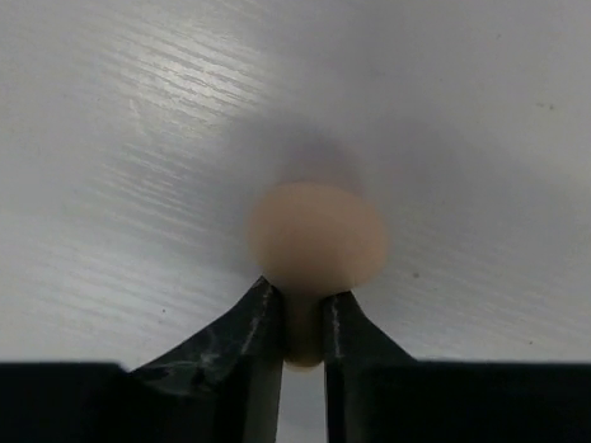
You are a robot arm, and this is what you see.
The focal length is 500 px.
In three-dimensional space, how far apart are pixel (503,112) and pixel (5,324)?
Close to 167 mm.

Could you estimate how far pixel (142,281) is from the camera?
Its depth is about 158 mm.

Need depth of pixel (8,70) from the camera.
Maybe 139 mm.

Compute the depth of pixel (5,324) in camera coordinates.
Somewhere near 162 mm.

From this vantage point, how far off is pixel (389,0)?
133 mm.

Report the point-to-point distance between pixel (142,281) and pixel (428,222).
About 90 mm, straight-line.

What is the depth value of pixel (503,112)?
141 mm or so.

